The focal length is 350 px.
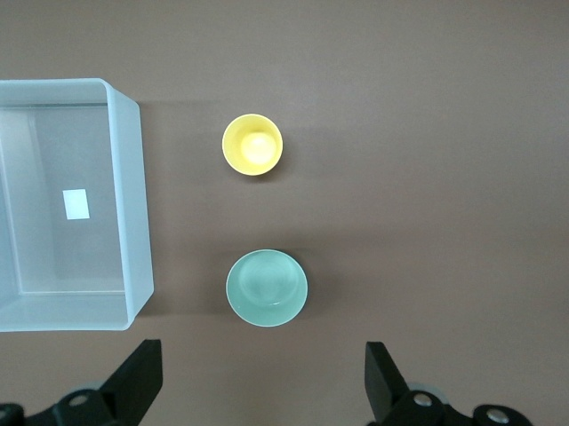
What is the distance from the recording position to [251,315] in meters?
0.531

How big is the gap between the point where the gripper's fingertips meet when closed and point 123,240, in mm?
343

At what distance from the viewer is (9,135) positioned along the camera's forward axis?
515 millimetres

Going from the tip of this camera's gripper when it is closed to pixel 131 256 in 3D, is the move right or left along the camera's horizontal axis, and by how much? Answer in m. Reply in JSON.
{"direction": "left", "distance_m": 0.200}

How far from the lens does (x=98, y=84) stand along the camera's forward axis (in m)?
0.415

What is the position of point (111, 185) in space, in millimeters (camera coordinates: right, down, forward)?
(-270, -49, 527)

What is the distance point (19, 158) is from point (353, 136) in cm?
50.8

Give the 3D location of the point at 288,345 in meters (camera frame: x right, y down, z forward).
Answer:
(0.002, 0.213, 0.568)

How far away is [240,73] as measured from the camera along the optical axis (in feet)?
1.642

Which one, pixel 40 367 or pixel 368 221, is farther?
pixel 40 367

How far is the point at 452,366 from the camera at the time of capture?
1.875 ft

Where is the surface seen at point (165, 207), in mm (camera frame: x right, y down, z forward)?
(-188, -15, 533)

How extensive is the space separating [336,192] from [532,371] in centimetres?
45.1

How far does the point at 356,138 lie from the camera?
514 millimetres

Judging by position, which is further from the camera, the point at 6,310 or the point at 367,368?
the point at 6,310

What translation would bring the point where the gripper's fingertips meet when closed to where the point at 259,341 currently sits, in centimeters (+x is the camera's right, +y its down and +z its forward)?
(-3.6, 14.3, 40.3)

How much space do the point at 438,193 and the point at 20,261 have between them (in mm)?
668

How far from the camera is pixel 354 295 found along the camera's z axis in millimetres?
553

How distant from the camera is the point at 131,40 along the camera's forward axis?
1.621ft

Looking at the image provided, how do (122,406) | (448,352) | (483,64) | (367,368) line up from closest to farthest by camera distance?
(122,406), (367,368), (483,64), (448,352)

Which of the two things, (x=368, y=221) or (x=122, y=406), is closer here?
(x=122, y=406)

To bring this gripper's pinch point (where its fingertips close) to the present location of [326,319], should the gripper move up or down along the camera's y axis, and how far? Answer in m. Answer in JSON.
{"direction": "down", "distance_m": 0.106}

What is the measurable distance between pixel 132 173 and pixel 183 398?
38.8 cm

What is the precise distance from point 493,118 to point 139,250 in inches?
21.87

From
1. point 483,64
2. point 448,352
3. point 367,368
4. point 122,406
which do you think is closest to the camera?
point 122,406

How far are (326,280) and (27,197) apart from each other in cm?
48.5

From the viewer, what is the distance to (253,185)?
527 millimetres
